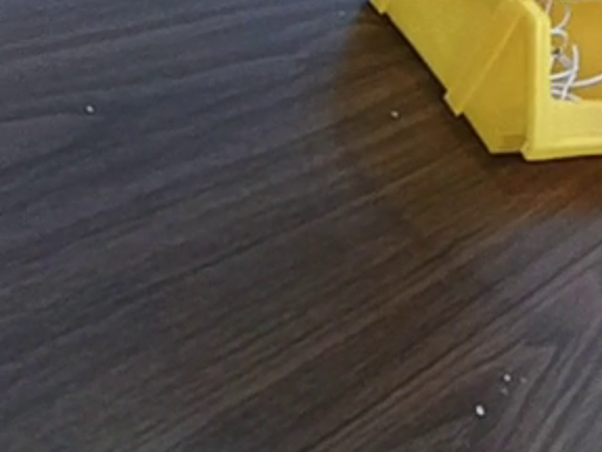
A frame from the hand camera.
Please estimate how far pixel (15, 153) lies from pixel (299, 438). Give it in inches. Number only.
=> 5.7
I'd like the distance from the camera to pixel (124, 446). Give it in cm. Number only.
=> 18.8
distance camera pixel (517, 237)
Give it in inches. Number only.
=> 12.3
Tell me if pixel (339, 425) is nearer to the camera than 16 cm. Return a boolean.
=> false
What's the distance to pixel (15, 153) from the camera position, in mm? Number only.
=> 248
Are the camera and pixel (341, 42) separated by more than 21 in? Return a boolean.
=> false
